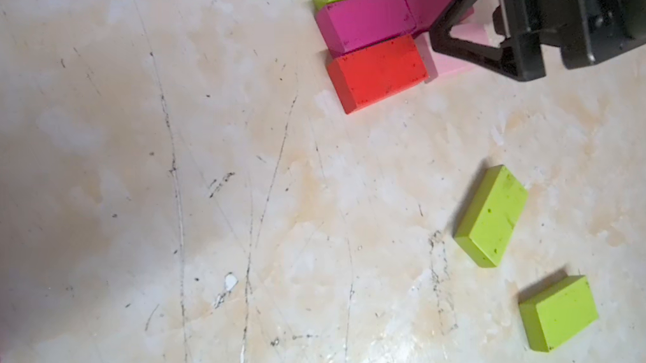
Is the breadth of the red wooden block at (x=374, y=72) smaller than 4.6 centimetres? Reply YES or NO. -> YES.
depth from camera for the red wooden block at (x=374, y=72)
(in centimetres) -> Looks like 25.5 centimetres.
